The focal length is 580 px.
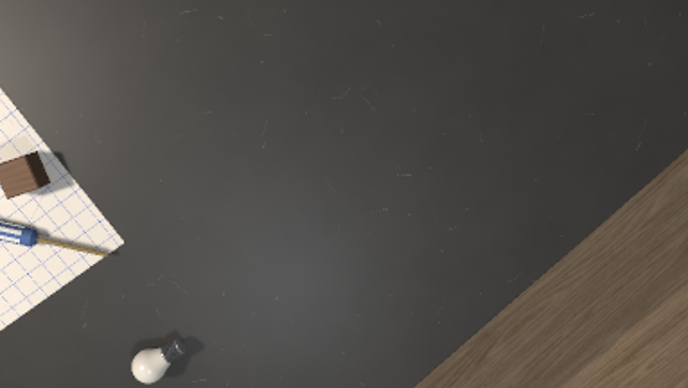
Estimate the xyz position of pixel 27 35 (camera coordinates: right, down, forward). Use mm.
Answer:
(-220, -111, 391)

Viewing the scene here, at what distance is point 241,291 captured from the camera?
1.470 feet

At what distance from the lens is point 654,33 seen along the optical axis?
1.500 ft

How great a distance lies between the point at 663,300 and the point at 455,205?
3.158 ft

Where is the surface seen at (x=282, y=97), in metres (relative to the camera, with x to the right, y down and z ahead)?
(-0.045, -0.069, 0.425)

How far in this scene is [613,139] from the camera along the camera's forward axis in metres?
0.468

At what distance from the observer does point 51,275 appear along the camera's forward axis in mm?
423

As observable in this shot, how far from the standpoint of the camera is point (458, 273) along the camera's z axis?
471 millimetres

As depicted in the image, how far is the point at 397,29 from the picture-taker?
0.429m

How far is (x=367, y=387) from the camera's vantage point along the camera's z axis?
18.86 inches

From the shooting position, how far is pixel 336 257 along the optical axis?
454 mm
